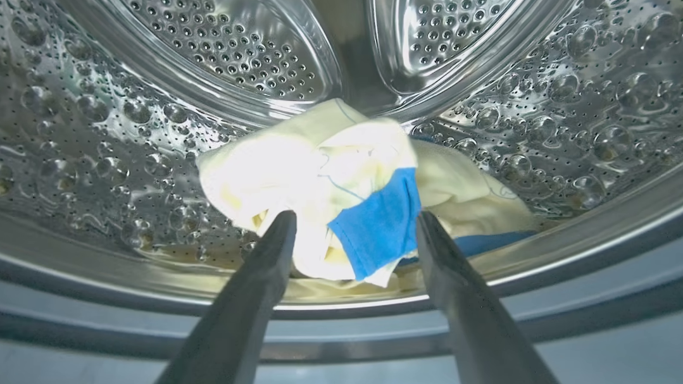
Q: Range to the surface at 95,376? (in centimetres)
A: The depth is 15.3 cm.
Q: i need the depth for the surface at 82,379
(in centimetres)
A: Looks like 14.9 cm.
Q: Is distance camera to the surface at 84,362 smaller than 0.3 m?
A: Yes.
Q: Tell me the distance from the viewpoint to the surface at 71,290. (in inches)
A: 6.4 in, roughly.
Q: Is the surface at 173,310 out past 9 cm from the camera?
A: Yes.
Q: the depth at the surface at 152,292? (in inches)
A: 7.4 in.
